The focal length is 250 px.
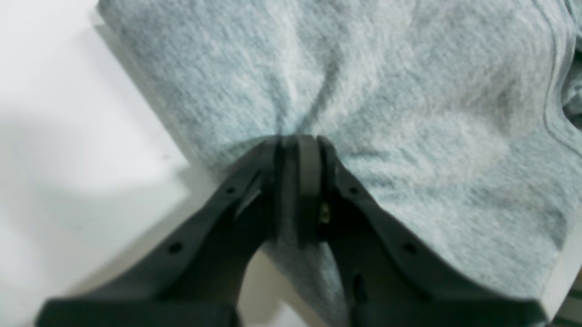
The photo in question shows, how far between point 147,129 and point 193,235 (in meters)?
0.069

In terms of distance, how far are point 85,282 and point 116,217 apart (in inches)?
1.24

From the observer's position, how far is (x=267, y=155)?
96 millimetres

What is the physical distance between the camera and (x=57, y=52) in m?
0.099

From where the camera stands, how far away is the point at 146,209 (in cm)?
11.0

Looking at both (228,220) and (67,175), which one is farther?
(67,175)

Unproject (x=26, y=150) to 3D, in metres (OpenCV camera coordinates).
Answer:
(-0.111, -0.006, 0.099)

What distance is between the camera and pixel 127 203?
0.109 metres

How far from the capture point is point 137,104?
0.108 metres

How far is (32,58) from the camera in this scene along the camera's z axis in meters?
0.097

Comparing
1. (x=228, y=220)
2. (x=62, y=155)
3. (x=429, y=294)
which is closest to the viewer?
(x=429, y=294)

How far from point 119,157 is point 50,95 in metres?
0.036

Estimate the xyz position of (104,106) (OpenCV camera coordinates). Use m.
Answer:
(-0.082, -0.025, 0.105)

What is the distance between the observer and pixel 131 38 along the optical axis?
0.100 meters

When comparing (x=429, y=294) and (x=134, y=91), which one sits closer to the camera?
(x=429, y=294)

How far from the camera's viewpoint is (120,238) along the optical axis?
109 mm

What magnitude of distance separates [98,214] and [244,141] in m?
0.071

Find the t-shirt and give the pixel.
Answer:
(408,113)
